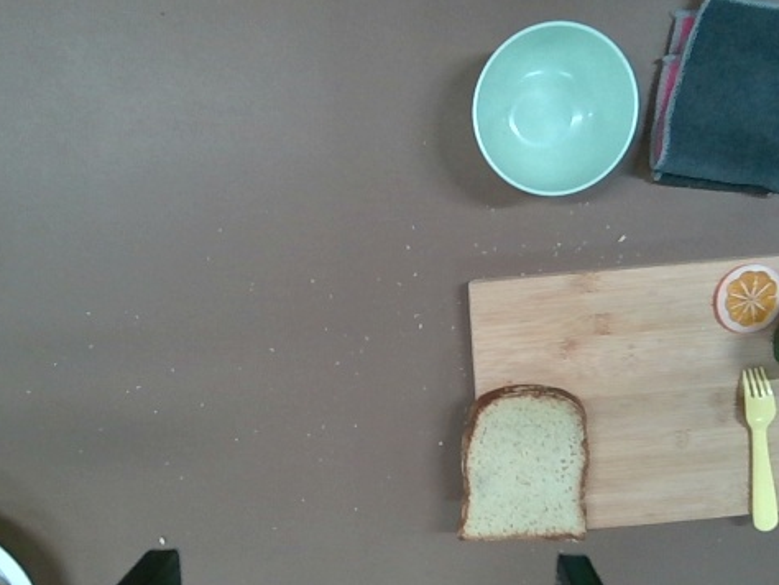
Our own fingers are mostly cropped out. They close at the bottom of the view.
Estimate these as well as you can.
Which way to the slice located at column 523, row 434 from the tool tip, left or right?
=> right
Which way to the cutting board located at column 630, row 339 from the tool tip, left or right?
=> right
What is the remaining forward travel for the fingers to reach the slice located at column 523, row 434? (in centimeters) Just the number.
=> 37.3
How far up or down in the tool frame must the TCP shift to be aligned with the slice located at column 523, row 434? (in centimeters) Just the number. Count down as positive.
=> 6.6
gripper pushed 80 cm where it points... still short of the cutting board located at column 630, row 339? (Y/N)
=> N.
